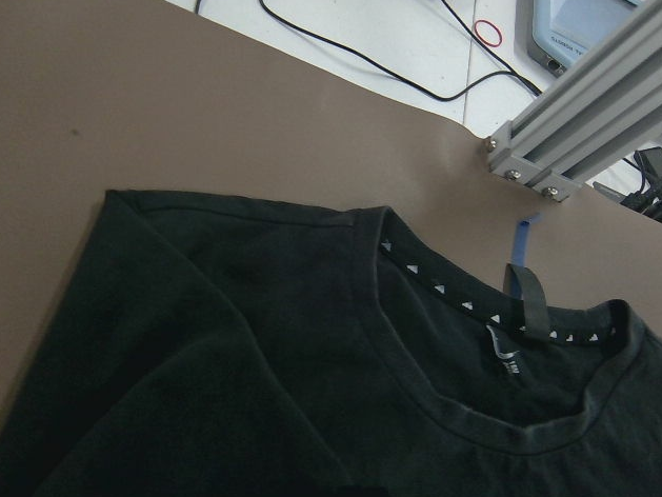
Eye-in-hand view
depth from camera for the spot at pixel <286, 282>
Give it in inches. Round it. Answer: It's 10in away.
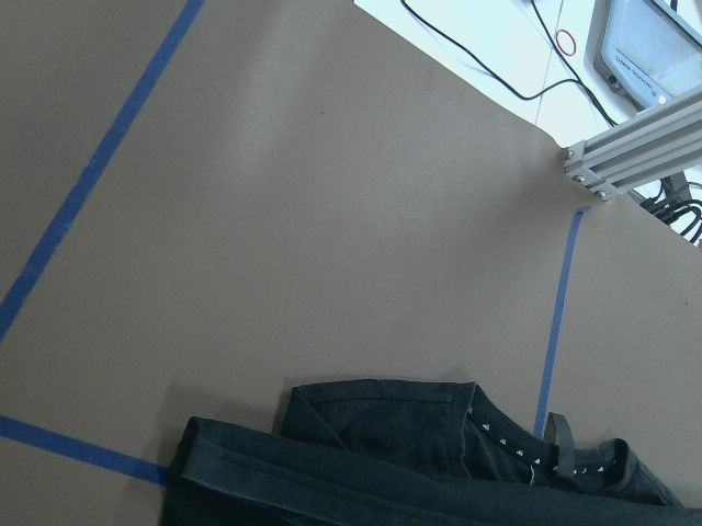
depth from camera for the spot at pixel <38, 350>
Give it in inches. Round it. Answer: It's 11in away.
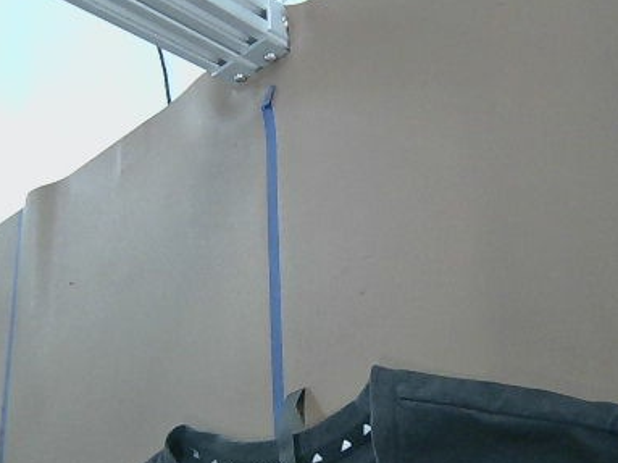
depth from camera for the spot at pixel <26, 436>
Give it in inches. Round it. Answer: It's 27in away.
